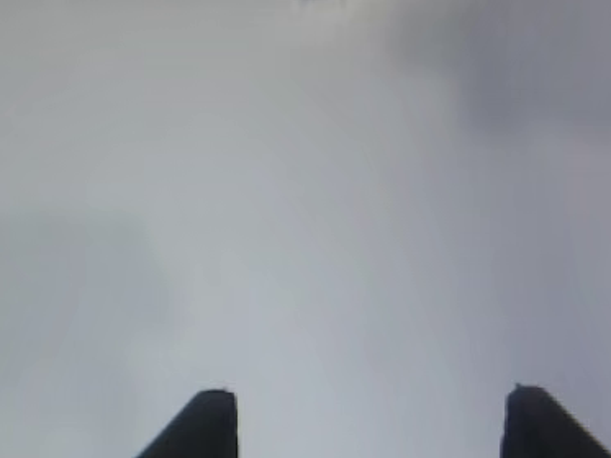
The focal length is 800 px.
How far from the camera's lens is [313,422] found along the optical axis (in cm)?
31.4

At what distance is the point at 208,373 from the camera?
12.62 inches

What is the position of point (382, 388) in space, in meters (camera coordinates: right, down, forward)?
(0.030, 0.062, 0.311)

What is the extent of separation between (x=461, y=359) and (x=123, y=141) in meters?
0.16

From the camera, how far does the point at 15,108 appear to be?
0.34 m

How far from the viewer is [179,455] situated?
96 millimetres

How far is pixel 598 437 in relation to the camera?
0.30 metres

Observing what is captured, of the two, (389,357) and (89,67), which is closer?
(389,357)

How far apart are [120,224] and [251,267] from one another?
0.06 m

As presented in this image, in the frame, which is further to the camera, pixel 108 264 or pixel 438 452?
pixel 108 264

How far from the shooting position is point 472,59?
0.32 metres

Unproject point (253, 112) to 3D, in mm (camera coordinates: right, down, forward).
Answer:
(-21, -47, 326)

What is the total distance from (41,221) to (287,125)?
107 mm

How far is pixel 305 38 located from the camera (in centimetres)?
32.5

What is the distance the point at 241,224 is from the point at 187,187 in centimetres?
2.7

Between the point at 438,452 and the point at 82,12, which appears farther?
the point at 82,12

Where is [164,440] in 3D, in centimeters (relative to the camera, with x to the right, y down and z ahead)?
(-1.7, 2.6, 10.1)

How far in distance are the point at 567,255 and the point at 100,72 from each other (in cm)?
20.0

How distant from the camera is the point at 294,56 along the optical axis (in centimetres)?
32.5

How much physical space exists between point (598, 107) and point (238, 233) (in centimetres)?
15.0

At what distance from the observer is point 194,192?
1.071 ft
